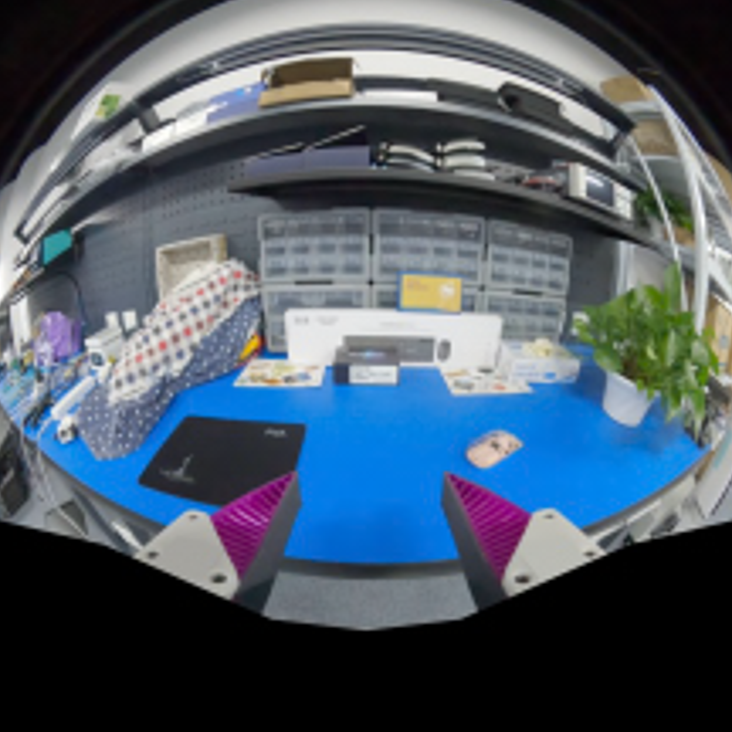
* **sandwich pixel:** no sandwich in this image
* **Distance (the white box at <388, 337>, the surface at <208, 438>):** 461 millimetres
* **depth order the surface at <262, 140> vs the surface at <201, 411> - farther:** the surface at <262, 140>
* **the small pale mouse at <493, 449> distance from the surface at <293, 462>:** 312 millimetres
